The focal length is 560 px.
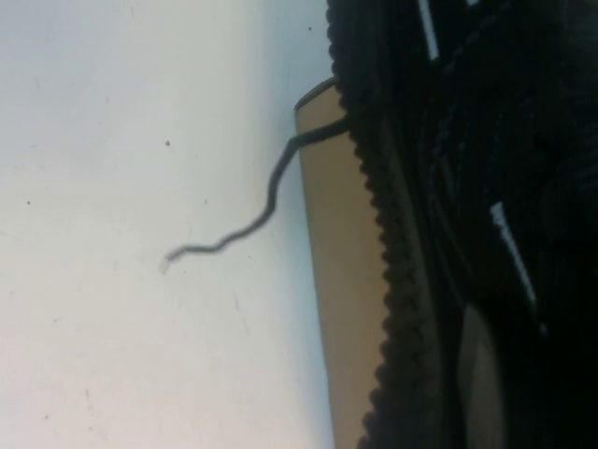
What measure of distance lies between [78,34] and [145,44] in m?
0.04

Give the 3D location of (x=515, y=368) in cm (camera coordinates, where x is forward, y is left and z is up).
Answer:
(8.8, -3.5, -2.1)

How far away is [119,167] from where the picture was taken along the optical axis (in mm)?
368

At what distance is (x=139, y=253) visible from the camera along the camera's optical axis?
0.37 metres

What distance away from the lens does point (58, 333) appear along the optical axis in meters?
0.33

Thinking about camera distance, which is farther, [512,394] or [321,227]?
[321,227]

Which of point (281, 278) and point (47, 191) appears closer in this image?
point (47, 191)

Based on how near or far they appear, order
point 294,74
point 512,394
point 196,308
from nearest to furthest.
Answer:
point 512,394, point 196,308, point 294,74

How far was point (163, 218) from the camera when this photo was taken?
0.38 meters

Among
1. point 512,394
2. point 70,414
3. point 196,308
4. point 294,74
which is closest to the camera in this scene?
point 512,394

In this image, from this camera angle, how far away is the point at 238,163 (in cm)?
41.4

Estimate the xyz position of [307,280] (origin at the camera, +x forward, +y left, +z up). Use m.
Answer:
(0.431, -0.013, -0.038)

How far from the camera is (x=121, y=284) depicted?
0.36m

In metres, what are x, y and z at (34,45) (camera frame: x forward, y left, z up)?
(0.352, 0.159, 0.115)

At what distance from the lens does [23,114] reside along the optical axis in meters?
0.34

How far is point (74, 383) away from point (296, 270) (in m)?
0.17

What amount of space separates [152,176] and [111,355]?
0.12m

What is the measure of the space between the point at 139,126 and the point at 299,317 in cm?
17.8

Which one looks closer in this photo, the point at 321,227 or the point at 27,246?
the point at 27,246

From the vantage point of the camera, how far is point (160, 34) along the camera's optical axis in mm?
398

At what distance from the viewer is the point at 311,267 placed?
17.11 inches

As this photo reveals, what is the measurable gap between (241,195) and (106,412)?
170 mm

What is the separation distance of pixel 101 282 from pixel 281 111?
19.0cm
